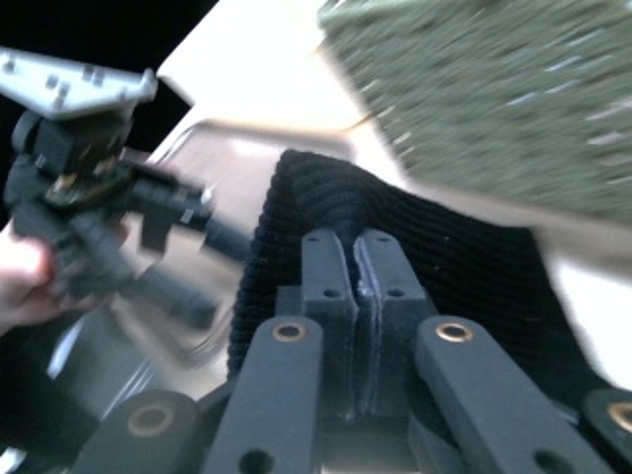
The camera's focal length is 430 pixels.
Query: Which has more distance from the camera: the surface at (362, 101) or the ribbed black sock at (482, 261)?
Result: The surface at (362, 101).
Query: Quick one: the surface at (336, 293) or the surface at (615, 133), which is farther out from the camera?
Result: The surface at (615, 133).
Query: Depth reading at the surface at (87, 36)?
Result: 113.6cm.
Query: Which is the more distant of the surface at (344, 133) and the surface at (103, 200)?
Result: The surface at (344, 133).
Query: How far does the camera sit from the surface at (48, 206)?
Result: 22.0cm.
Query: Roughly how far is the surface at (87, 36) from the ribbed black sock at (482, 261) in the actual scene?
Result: 131.3cm.
